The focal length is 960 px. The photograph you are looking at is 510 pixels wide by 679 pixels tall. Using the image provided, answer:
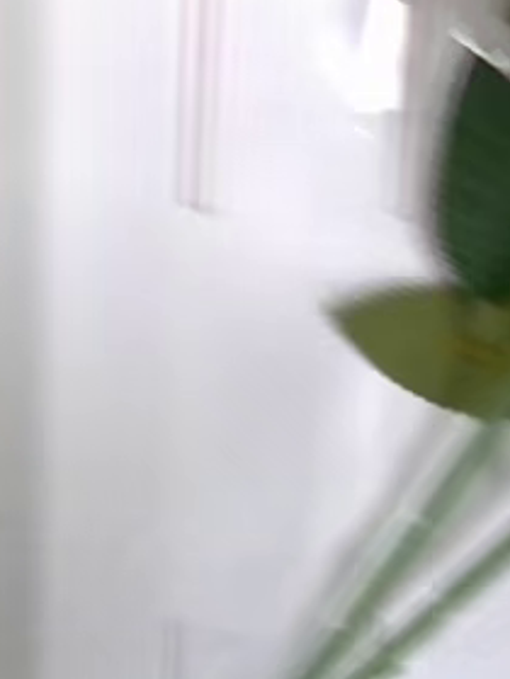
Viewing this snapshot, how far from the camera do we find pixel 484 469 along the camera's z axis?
0.240m

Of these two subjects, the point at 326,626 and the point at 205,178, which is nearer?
the point at 205,178

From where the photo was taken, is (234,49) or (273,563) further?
(273,563)

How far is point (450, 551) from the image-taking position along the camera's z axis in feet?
0.808

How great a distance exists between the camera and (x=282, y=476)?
23.7 centimetres

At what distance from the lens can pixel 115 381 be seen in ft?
0.745

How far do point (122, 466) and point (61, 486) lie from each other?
0.015m

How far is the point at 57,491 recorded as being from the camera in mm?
235

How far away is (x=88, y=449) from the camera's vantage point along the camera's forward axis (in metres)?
0.232

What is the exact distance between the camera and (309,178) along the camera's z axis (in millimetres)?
213

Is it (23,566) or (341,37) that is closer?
(341,37)

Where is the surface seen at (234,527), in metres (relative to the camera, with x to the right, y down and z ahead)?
(-0.005, 0.045, 0.240)

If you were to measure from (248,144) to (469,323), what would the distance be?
2.62 inches

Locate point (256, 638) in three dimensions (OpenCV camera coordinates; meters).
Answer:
(0.001, 0.074, 0.250)

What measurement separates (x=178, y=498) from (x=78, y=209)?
7.4 cm

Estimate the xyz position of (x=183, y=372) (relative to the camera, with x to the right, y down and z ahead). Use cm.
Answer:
(-1.7, 0.7, 22.7)

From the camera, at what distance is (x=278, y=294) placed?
0.728 feet

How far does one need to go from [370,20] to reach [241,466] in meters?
0.109

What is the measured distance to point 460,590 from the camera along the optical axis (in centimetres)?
24.7

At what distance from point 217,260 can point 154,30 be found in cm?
5.3

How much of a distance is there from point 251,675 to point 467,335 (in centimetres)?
10.3
